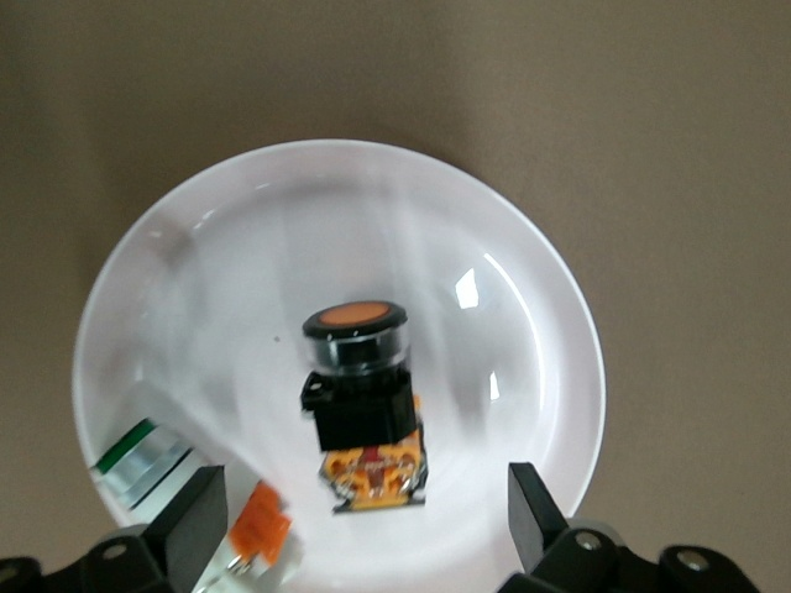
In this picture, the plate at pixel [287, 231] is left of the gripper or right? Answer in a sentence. Aligning the TCP with the plate at pixel [287, 231] requires a shift to the left.
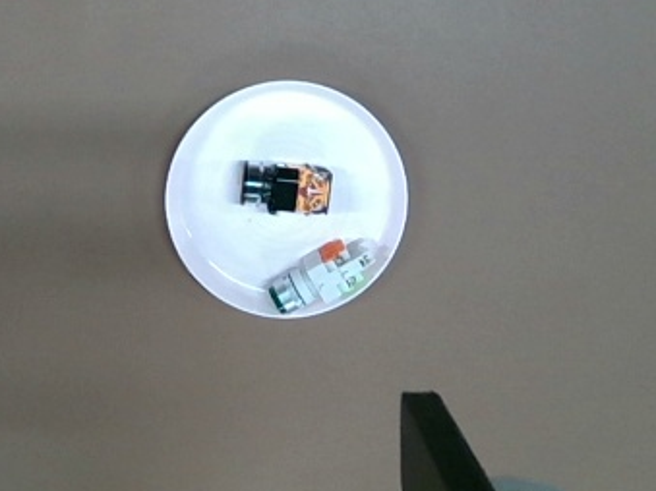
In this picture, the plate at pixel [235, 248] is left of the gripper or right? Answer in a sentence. Aligning the TCP with the plate at pixel [235, 248] requires a shift to the right.
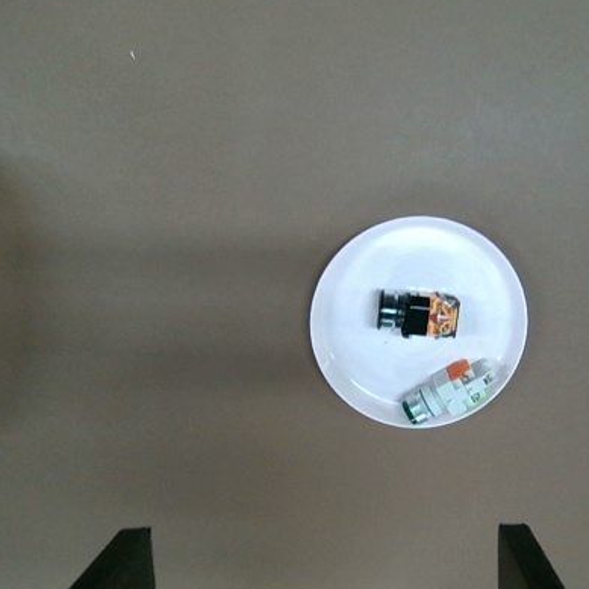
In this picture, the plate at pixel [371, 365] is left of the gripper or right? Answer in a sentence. Aligning the TCP with the plate at pixel [371, 365] requires a shift to the right.
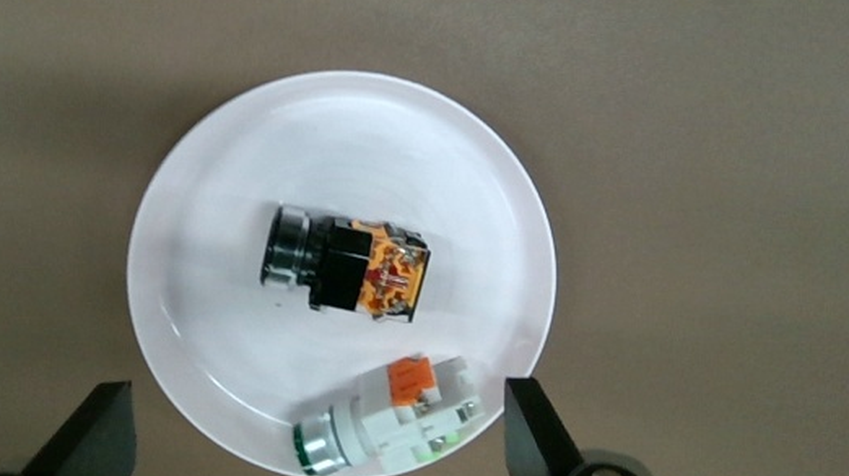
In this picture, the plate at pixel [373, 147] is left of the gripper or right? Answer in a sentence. Aligning the TCP with the plate at pixel [373, 147] requires a shift to the right.
